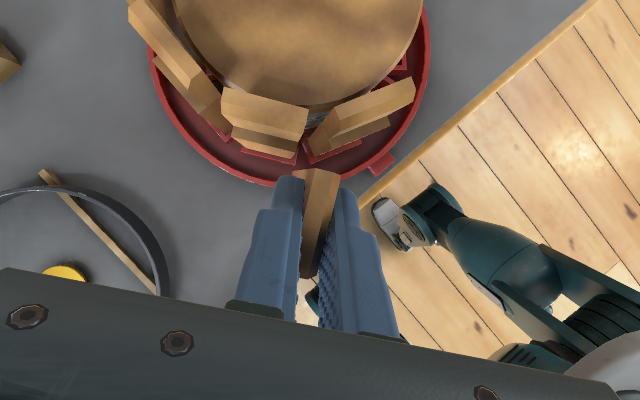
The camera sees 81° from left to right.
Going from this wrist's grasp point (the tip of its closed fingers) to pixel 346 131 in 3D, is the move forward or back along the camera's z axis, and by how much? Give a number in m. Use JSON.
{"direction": "forward", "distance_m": 0.051}

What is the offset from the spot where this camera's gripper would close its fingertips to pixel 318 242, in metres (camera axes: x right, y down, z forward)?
(0.003, 0.013, -0.027)

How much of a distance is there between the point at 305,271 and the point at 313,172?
0.033 meters

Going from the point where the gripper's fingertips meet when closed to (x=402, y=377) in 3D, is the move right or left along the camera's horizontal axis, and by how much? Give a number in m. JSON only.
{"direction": "right", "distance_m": 0.016}

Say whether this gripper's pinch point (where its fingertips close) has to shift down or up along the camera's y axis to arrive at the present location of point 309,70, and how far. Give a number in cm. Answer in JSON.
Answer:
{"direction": "up", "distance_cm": 7.0}

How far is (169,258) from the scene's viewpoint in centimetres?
33.8

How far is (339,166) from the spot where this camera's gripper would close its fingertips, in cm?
18.5

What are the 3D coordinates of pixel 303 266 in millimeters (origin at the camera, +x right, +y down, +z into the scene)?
(-5, 22, 123)

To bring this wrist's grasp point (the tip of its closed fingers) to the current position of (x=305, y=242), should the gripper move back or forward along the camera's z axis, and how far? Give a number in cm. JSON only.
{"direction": "back", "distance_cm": 3.0}

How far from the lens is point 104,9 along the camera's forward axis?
0.318 meters

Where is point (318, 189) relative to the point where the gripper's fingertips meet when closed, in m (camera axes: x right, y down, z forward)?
(0.003, -0.005, -0.030)

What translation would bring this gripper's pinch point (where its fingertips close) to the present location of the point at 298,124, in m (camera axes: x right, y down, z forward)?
(-0.006, -0.034, 0.009)

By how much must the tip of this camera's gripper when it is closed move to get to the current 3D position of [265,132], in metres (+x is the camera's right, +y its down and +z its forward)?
(-0.026, -0.037, 0.047)

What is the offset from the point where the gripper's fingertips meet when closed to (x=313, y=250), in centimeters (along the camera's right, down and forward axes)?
(0.1, 1.5, -2.9)

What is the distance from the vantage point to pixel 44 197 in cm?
32.3

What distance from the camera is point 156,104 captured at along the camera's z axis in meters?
0.327

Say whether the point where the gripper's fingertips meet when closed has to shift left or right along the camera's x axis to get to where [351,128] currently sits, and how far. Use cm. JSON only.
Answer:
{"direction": "right", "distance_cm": 1.9}

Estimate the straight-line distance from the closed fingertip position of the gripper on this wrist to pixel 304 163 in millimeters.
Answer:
181
